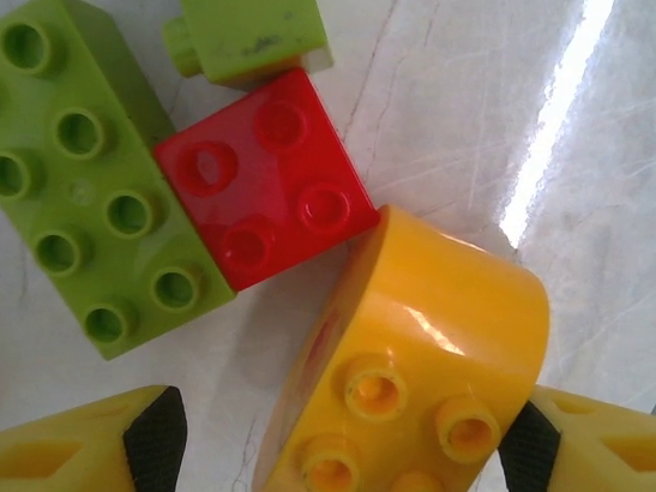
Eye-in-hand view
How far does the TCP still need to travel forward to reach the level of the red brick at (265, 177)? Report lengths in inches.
0.5 in
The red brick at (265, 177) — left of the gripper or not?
Yes
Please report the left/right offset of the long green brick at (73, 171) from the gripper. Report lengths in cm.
4.9 cm to the left
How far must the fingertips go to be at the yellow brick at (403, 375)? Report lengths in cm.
2.6 cm
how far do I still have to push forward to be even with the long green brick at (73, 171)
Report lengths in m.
0.014 m
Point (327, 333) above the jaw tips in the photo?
Yes
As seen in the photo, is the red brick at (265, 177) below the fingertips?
No
